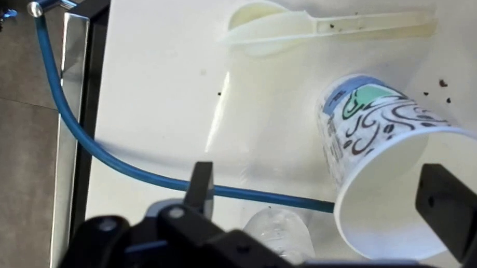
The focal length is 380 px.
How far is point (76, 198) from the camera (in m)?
0.38
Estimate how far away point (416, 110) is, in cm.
21.0
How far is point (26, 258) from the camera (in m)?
1.52
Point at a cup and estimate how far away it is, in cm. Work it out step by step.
Position in the image: (384, 136)
Endpoints: (352, 247), (430, 111)
Apparent size = sqrt((430 - 352)**2 + (247 - 111)**2) = 157 px
Physical size ~ 8.6 cm
Distance = focal length * physical size / apparent size = 380 * 8.6 / 157 = 20.8 cm
